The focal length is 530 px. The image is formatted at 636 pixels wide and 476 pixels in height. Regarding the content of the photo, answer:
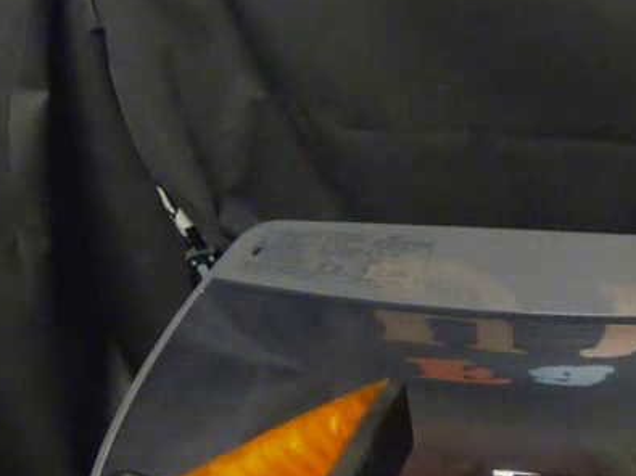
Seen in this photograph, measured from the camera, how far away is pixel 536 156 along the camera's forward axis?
1.960ft

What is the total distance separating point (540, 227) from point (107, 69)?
67.0 centimetres

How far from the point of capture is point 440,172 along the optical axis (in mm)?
685

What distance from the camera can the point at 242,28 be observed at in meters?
0.697

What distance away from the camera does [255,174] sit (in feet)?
2.785

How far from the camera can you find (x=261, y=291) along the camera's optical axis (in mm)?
355

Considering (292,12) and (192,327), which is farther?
(292,12)

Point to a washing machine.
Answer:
(258, 352)

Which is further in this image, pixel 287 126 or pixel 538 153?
pixel 287 126

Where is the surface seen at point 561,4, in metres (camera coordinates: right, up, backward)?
(0.238, 0.284, -0.458)

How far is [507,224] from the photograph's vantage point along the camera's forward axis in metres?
0.689

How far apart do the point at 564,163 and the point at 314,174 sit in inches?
14.80

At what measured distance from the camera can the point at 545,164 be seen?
1.971 ft

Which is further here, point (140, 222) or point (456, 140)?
point (140, 222)

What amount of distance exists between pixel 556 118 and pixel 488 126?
3.36 inches

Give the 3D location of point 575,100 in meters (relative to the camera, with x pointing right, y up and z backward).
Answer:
(0.284, 0.180, -0.524)

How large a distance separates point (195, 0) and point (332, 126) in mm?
297

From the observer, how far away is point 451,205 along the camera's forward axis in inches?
28.01
